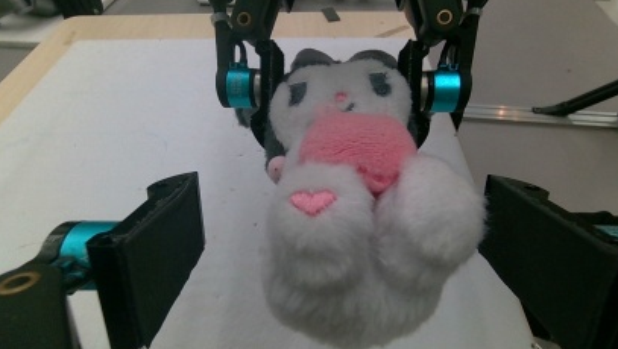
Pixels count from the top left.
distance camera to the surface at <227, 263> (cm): 26.3
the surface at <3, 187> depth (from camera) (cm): 31.3
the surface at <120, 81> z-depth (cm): 41.7
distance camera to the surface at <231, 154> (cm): 33.5
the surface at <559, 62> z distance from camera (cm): 156.3
